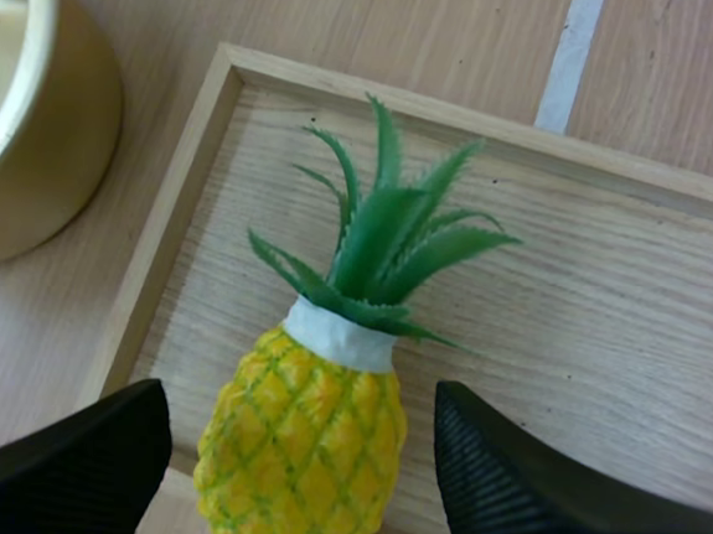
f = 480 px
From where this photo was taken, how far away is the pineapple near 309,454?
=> Around 11.9 cm
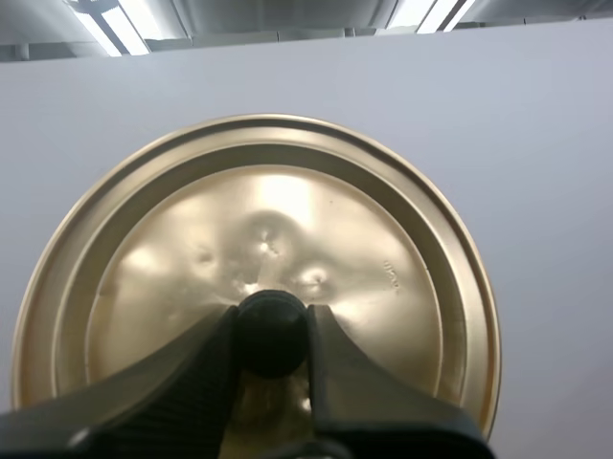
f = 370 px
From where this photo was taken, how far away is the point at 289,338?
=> Around 11.9 cm
